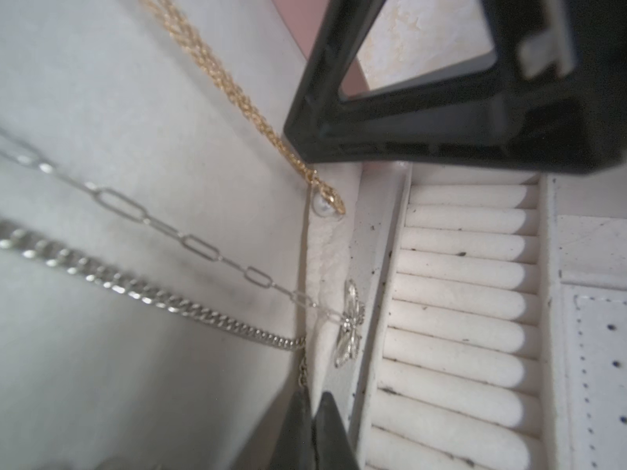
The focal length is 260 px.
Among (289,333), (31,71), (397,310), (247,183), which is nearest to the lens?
(31,71)

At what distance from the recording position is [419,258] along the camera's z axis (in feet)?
0.47

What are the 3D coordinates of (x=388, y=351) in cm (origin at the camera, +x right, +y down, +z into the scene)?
(3.7, 5.4, 12.9)

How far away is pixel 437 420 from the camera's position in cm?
11.2

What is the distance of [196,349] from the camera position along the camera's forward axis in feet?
0.25

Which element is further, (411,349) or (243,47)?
(411,349)

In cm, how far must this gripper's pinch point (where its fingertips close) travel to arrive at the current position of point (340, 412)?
2.8

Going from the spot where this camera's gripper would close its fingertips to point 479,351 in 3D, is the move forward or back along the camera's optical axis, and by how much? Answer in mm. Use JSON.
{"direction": "forward", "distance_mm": 27}

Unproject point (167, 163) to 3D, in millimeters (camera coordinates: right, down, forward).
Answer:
(-35, -16, 61)

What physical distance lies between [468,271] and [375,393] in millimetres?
73

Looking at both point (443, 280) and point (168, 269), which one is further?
point (443, 280)

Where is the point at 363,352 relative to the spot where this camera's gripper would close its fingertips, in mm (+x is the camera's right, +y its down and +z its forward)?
(26, -5, 26)

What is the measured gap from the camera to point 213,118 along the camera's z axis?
0.237 feet

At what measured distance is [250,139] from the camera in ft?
0.28

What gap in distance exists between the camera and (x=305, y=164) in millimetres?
105

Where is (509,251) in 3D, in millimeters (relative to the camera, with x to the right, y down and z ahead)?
(98, 8, 136)

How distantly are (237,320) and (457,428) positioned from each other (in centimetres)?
9.9

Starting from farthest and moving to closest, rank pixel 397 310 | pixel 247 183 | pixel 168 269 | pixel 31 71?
pixel 397 310 → pixel 247 183 → pixel 168 269 → pixel 31 71

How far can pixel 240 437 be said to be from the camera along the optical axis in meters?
0.09

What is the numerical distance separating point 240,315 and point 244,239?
0.03 metres

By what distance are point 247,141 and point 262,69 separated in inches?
0.95

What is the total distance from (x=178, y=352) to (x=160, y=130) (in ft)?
0.18

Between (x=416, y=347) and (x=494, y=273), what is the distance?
0.170 feet

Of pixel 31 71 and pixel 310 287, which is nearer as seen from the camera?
pixel 31 71

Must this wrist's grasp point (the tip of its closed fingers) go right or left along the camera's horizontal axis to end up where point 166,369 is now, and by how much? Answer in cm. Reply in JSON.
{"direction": "left", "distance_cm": 3.7}

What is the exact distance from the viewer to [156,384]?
6.7cm

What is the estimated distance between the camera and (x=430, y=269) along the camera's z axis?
0.14 m
